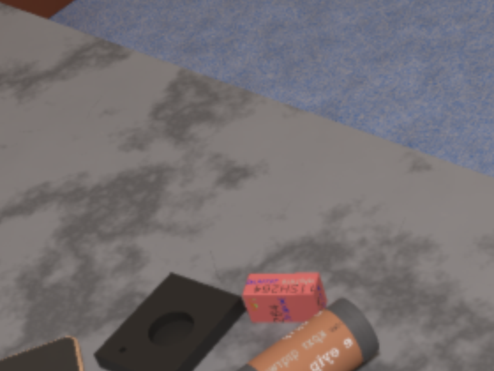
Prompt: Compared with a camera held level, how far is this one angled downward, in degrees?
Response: 37°

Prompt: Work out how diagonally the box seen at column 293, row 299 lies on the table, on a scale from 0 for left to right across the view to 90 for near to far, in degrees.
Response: 14°

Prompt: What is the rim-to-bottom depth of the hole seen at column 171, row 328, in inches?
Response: 0.4 in

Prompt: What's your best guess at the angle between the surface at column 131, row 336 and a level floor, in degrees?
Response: 0°

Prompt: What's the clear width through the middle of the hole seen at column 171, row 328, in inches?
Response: 1.4 in

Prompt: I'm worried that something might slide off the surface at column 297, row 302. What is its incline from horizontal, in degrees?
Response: 88°

